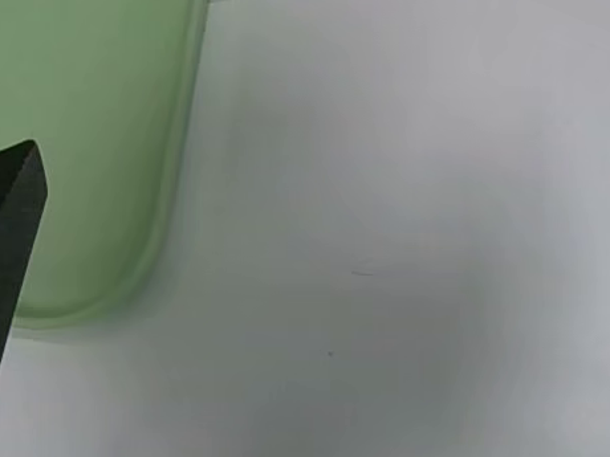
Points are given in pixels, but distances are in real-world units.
Q: How far would I have to move to get from point [562, 130] to point [383, 409] in a straight line? Roughly is fine.
A: About 4 inches apart.
Q: Quick one: depth of point [562, 130]? Roughly is fine.
A: Approximately 10 inches.
Q: How far is point [118, 3] from me, looking through this camera? Roughly is fine.
A: It's 11 inches away.
Q: camera to point [470, 282] distance pls
Roughly is fine.
A: The camera is 10 inches from point [470, 282].
Q: Checking: how far is point [344, 342] from point [118, 3]? Roughly is fine.
A: That's roughly 5 inches.
Q: For this image, determine the depth of point [344, 342]. Roughly is fine.
A: I'd estimate 10 inches.
Q: Has point [421, 229] got more than 20 inches of space between it and the camera?
A: No
Q: How far is point [383, 409] from where the picture was taken? Roughly is fine.
A: Its depth is about 9 inches.
